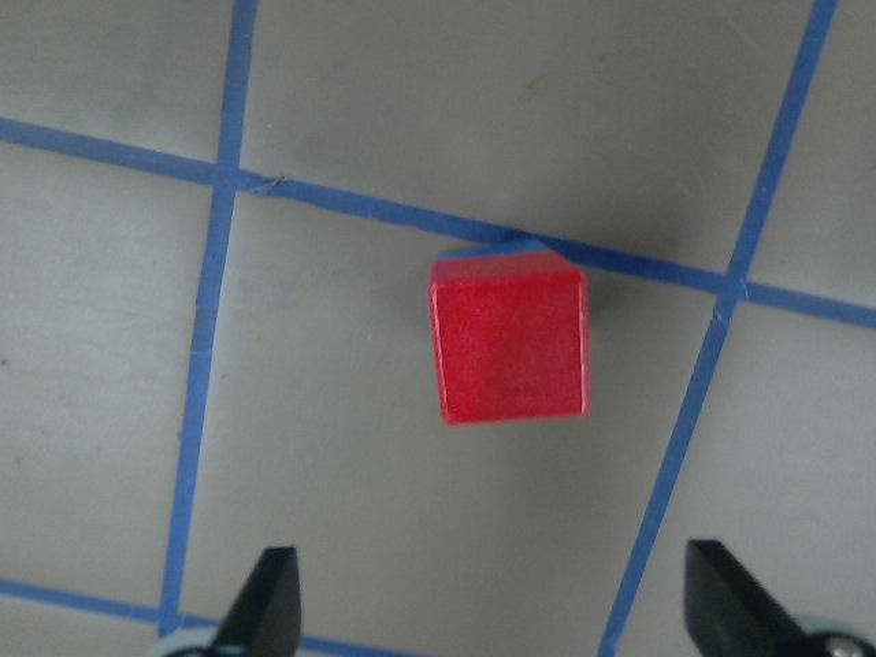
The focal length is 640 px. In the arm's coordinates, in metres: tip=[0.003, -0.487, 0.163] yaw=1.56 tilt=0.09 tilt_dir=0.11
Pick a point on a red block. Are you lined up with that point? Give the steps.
Red block: at (509, 344)
Where the gripper would land: (464, 389)
Offset right in the image ≈ 0.012 m
Offset up in the image ≈ 0.044 m
Image right, in the arm's axes = (cos(yaw), sin(yaw)) = (cos(1.56), sin(1.56)) = (0.011, 1.000)
Image up, in the arm's axes = (-sin(yaw), cos(yaw)) = (-1.000, 0.011)
Move = offset right × image right + offset up × image up = 0.012 × (0.011, 1.000) + 0.044 × (-1.000, 0.011) = (-0.044, 0.012) m
Goal = tip + move = (0.003, -0.487) + (-0.044, 0.012) = (-0.041, -0.475) m
Length of the move = √((-0.044)² + 0.012²) = 0.046 m
Lined up (within 0.02 m)? 0.046 ≥ 0.02, so no
